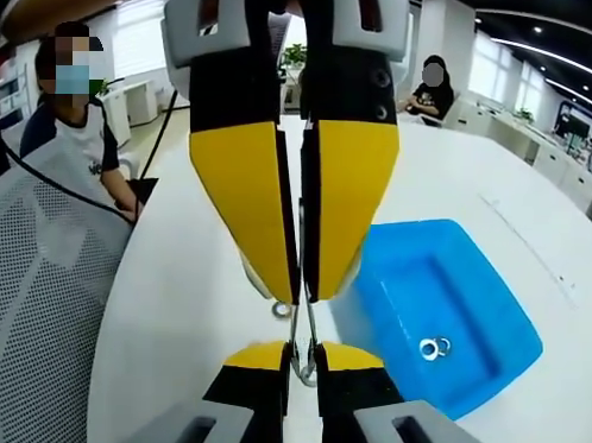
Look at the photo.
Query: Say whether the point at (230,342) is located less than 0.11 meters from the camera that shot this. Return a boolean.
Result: false
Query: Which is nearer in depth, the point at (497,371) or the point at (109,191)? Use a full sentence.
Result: In the depth comparison of the point at (497,371) and the point at (109,191), the closer one is the point at (497,371).
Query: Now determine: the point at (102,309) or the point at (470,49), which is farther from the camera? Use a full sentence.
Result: Of the two, the point at (102,309) and the point at (470,49), the farther is the point at (470,49).
